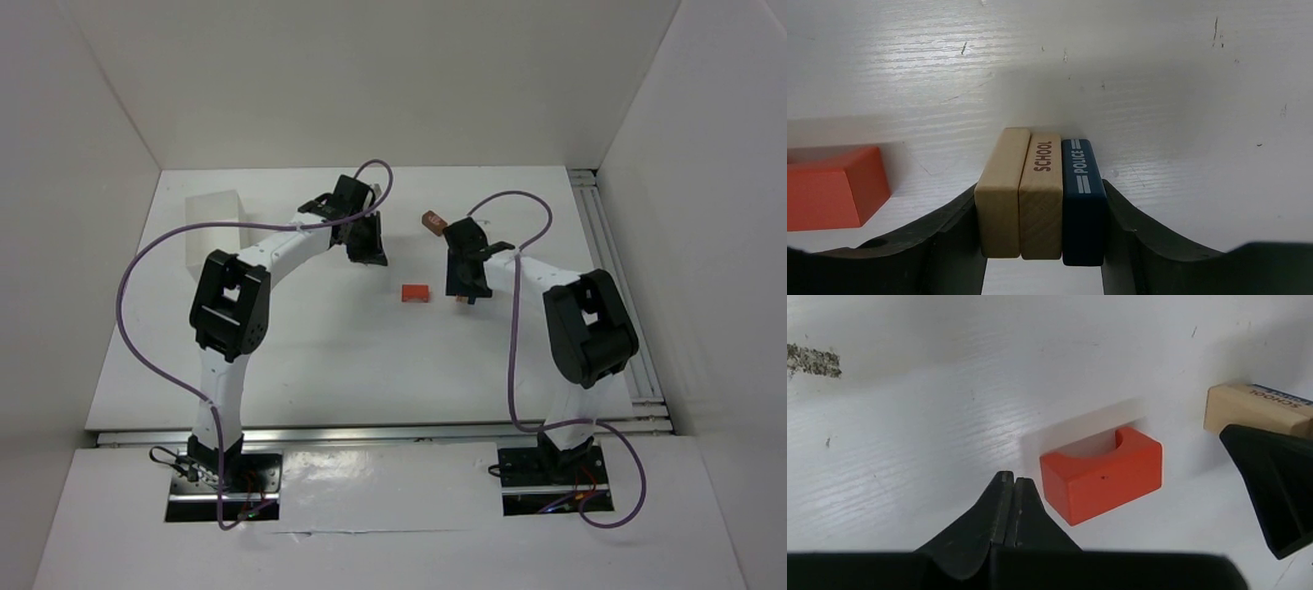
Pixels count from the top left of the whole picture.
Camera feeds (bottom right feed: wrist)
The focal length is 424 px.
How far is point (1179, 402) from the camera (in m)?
0.26
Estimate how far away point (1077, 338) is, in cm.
21.3
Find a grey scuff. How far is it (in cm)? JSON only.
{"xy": [793, 359], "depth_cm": 16.0}
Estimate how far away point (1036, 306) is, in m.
0.20
